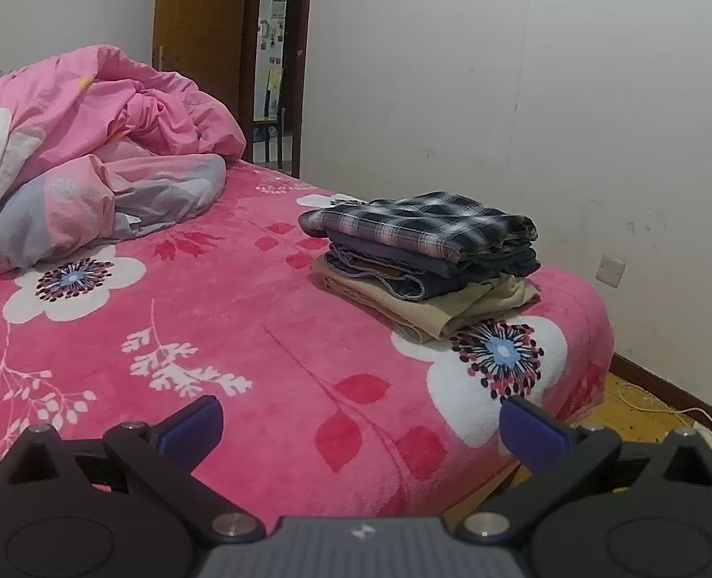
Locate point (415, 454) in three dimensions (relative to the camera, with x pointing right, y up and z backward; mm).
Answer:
(49, -137, -333)

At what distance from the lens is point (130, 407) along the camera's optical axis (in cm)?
33.7

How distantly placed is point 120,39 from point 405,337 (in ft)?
8.571

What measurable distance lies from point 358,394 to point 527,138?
4.107 ft

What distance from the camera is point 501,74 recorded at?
1.294 metres

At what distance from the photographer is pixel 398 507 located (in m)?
0.304

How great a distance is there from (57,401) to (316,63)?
6.878ft

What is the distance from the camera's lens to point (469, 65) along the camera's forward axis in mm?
1374

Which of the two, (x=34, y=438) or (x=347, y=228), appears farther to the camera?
(x=347, y=228)

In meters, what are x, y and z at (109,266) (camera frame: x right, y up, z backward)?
(-0.385, 0.037, -0.590)

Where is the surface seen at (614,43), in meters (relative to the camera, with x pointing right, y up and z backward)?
(0.777, 0.749, -0.962)

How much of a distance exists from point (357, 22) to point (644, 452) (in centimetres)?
206.3

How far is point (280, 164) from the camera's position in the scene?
10.692 feet

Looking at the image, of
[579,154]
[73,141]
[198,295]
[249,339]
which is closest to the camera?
[249,339]

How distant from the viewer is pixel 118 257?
24.46 inches

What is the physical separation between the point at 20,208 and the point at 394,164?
1513mm

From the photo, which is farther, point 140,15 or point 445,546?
point 140,15

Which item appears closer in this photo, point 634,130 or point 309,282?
point 309,282

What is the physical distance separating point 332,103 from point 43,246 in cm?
171.4

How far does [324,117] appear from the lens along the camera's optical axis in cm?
206.4

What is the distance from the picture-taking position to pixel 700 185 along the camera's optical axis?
2.994ft

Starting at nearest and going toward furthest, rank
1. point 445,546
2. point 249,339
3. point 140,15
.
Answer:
point 445,546 < point 249,339 < point 140,15

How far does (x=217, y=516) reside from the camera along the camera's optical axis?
0.060 meters
